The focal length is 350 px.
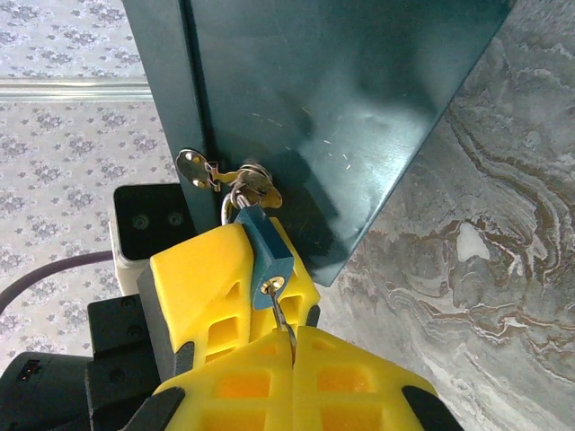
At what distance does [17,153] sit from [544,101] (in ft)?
2.842

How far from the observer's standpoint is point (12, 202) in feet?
2.236

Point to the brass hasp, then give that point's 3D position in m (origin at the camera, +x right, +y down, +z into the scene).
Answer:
(253, 181), at (-0.012, -0.011, 0.120)

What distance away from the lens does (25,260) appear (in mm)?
664

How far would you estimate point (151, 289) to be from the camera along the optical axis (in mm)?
124

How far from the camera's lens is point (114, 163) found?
72.2 cm

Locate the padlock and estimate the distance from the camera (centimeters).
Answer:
[263,255], 10.3 centimeters

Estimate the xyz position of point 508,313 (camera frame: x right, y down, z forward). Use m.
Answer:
(0.086, 0.039, 0.137)

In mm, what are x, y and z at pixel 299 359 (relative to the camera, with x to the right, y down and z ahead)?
(2, 31, 74)

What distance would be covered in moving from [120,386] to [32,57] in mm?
740

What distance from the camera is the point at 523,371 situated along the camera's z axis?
13.1 cm

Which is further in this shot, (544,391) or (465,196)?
(465,196)

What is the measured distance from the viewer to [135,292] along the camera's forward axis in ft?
0.559

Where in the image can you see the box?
[332, 98]

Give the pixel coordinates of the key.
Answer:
(280, 315)

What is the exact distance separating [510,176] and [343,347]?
98 millimetres

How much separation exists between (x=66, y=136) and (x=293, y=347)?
0.812m

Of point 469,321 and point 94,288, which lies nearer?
point 469,321

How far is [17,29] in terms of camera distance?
574mm

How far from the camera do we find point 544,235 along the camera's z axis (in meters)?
0.119

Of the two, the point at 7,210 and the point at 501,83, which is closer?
the point at 501,83
